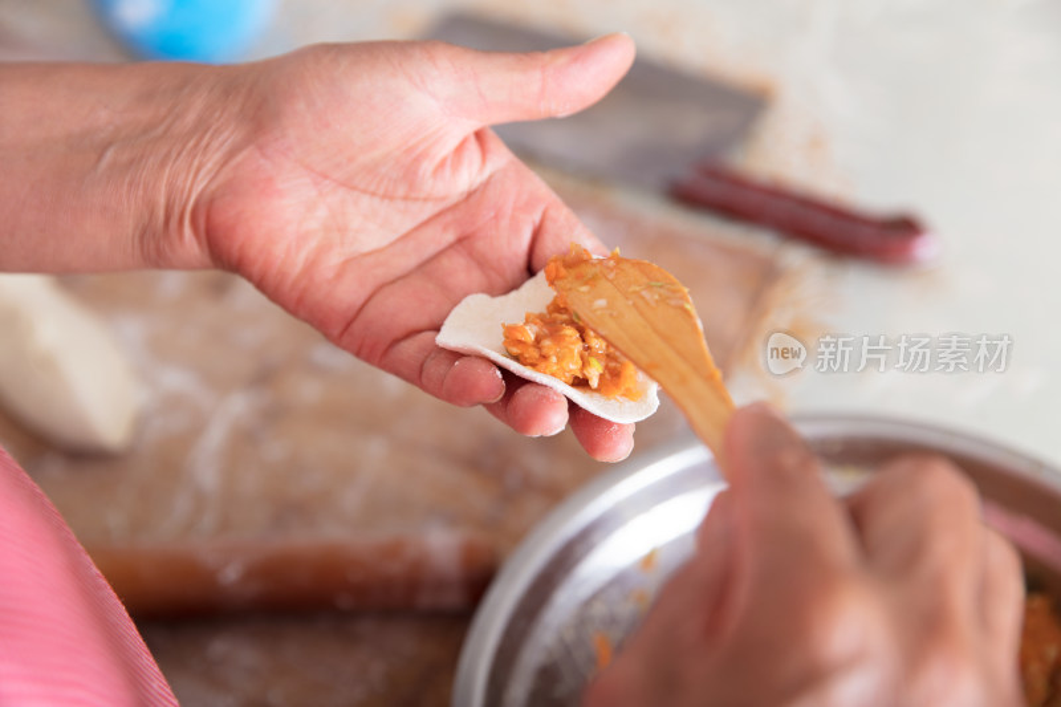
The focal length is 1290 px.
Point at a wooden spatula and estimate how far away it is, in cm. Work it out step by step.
Pixel: (651, 333)
Endpoints: (588, 261), (728, 418)
Size in pixels = √((728 - 588)² + (418 - 261)²) = 210 px
Actual size ≈ 7.0 cm
Distance = focal length × actual size / size in pixels = 1290 × 7.0 / 210 = 43.0 cm
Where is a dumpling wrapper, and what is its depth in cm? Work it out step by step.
Pixel: (488, 342)
Endpoints: (456, 305), (650, 414)
Size in pixels = √((650 - 456)² + (414 - 305)²) = 223 px
Actual size ≈ 7.8 cm
Distance = focal length × actual size / size in pixels = 1290 × 7.8 / 223 = 45.1 cm
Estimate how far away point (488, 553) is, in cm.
54.2
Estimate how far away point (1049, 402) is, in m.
0.642
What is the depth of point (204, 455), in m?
0.622
